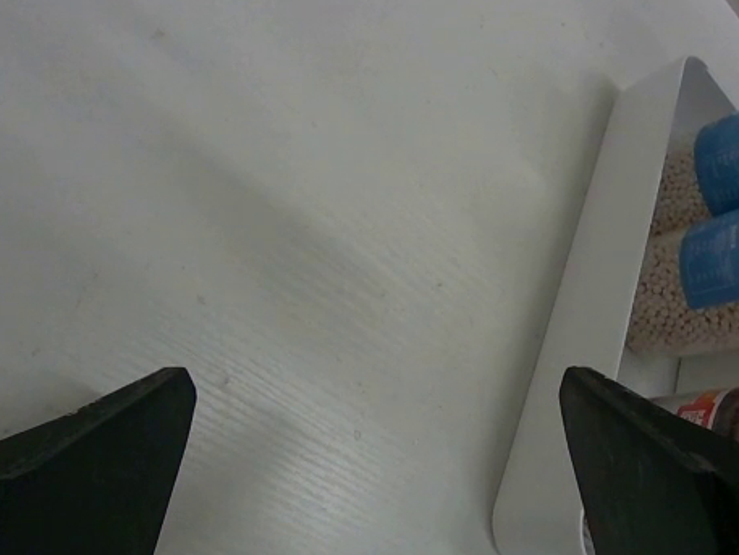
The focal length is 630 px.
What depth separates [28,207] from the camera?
0.173m

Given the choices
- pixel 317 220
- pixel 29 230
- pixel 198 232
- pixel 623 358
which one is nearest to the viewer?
pixel 29 230

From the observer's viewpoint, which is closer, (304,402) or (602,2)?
(304,402)

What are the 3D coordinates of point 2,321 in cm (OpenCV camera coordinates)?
(-9.4, 1.1, 16.3)

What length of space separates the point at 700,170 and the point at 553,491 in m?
0.174

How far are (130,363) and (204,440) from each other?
3.1 cm

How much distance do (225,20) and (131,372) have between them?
12.6cm

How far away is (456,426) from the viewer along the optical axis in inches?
9.17

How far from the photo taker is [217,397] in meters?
0.188

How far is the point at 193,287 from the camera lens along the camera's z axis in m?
0.192

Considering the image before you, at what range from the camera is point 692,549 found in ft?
0.263

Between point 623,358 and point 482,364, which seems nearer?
point 482,364

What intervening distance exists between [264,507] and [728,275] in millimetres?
200

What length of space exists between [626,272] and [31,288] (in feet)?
0.684

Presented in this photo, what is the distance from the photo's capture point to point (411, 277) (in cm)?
24.0

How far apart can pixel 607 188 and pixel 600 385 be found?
19.7 centimetres

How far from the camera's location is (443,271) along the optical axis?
0.819 feet

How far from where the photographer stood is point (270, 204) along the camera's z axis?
0.214 meters

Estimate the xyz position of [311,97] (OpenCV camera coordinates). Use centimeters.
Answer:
(-2.1, -6.5, 23.5)

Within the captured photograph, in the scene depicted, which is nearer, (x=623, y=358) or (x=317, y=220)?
(x=317, y=220)

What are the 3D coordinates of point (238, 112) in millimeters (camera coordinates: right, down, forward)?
(-44, -55, 217)

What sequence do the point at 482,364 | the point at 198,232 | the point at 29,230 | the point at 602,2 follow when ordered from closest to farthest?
the point at 29,230 < the point at 198,232 < the point at 482,364 < the point at 602,2

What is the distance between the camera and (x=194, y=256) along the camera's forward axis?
0.641ft
